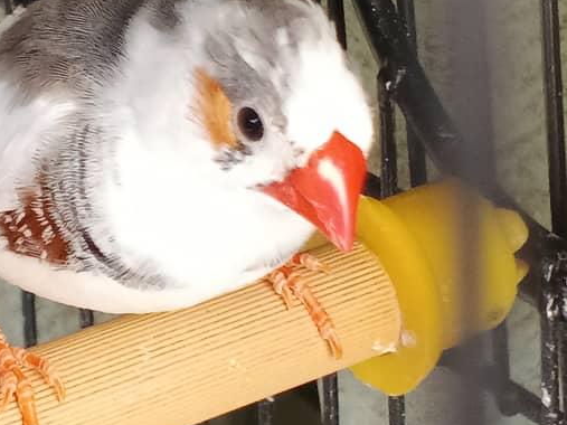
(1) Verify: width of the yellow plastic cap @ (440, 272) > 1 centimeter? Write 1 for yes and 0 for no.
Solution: 1
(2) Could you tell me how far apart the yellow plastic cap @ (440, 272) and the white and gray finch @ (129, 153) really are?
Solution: Just about 5.0 centimeters.
